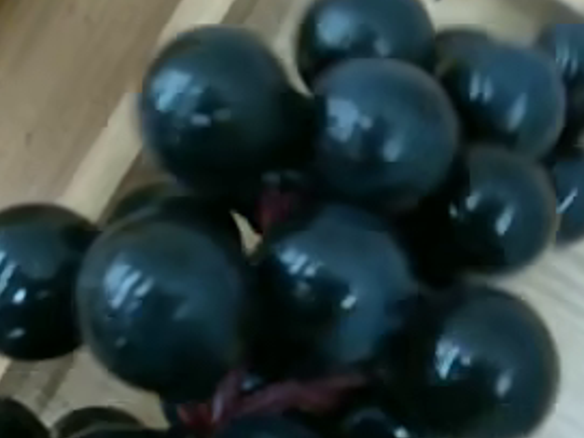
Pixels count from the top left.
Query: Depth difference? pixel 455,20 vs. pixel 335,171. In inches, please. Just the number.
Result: 2.5
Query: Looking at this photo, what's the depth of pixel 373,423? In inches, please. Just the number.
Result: 4.3
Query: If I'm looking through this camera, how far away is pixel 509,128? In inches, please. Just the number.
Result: 4.6
